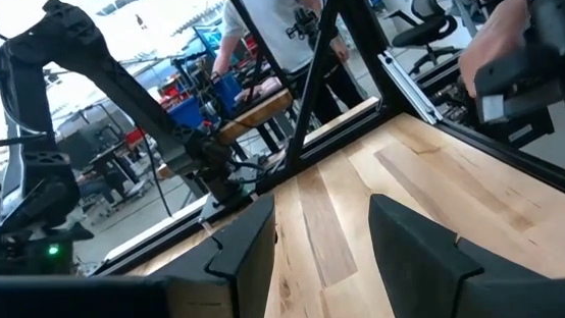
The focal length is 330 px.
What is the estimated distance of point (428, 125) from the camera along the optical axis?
0.494 meters

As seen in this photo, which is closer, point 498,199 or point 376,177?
point 498,199

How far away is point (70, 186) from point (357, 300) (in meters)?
0.324

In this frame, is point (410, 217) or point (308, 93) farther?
point (308, 93)

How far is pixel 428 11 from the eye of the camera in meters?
2.806

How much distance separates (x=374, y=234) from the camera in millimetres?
98

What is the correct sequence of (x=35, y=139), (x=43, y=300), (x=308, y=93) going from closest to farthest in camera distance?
(x=43, y=300), (x=35, y=139), (x=308, y=93)

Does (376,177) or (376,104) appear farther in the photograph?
(376,104)

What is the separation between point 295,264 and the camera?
39.3 centimetres

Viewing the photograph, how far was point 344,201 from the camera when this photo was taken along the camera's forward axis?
1.471 feet

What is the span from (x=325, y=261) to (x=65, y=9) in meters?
0.443

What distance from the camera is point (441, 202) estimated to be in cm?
33.7

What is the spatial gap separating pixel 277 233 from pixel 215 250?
0.420 meters

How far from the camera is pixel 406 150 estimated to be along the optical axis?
1.540 feet

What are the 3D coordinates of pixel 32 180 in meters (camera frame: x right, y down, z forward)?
(-0.269, 0.024, 0.367)

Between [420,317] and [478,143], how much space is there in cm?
37.8

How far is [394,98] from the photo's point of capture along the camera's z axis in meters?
0.573

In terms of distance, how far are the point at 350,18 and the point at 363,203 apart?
0.314 metres

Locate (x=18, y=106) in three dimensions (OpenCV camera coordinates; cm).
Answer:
(-31.8, -6.4, 41.1)

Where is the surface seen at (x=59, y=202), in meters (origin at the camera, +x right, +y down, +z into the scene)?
(-0.233, 0.045, 0.356)

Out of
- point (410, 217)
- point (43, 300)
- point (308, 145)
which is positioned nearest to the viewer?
point (43, 300)

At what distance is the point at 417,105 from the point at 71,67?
49.6cm

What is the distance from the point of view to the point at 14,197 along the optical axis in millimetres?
348
